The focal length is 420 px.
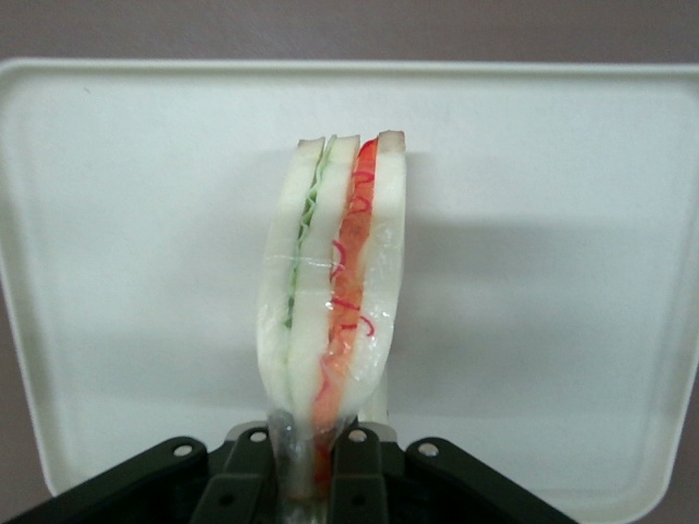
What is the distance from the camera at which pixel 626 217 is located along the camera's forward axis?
0.22 meters

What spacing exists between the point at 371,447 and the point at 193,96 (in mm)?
185

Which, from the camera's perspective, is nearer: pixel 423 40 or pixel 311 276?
pixel 311 276

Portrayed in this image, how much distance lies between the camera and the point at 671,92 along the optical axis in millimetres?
207

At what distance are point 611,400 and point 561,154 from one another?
14.9 cm

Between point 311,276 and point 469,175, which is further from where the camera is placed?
point 469,175

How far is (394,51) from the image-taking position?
0.20 m

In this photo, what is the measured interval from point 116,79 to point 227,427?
202 millimetres

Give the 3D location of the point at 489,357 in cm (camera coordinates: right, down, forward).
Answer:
(7.9, 5.2, 24.4)

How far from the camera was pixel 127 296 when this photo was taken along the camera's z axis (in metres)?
0.24

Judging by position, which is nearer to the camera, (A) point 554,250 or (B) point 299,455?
(B) point 299,455

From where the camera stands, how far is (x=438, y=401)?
0.825 feet

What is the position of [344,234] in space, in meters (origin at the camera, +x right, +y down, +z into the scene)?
(-0.003, -0.011, 0.137)

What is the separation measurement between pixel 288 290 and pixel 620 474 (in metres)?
0.26

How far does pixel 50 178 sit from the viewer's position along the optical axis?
8.66 inches

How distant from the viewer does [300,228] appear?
0.14 meters

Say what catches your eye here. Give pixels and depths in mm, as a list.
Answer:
- sandwich (333, 284): 128 mm
- tray (546, 218): 223 mm

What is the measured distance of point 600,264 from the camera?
229 mm
